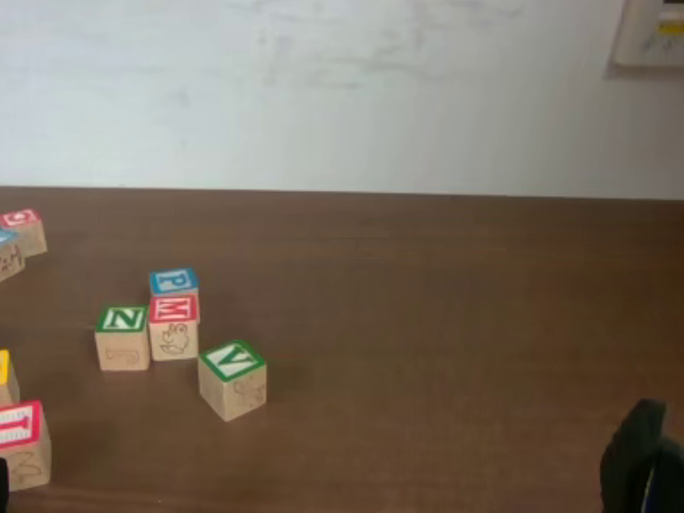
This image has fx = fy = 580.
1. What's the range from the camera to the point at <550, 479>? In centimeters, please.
32.0
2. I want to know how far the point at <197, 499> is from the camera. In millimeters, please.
284
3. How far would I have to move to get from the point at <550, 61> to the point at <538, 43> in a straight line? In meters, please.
0.023
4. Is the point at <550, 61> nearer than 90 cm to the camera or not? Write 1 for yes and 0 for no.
1
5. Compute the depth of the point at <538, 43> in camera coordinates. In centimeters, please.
58.4
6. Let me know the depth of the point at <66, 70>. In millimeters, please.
542
